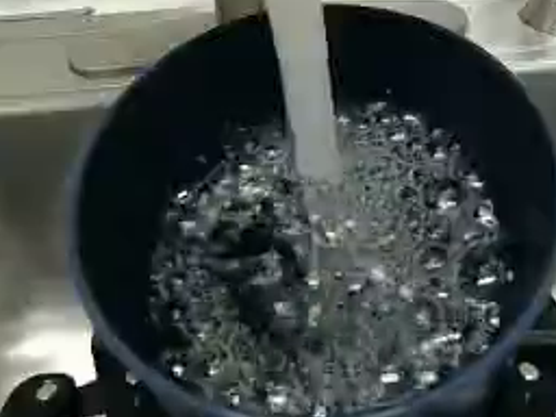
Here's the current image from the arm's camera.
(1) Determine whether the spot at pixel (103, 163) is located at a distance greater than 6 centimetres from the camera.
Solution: Yes.
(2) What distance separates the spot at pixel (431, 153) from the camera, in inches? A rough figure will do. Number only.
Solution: 5
